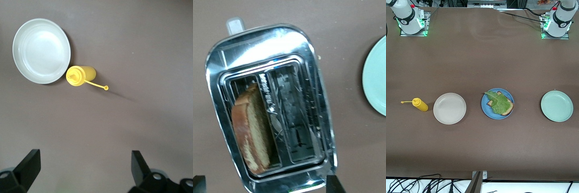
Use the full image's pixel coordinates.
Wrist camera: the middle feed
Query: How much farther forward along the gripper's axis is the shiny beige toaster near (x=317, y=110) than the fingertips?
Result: Approximately 0.118 meters.
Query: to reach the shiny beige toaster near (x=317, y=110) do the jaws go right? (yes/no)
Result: Yes.
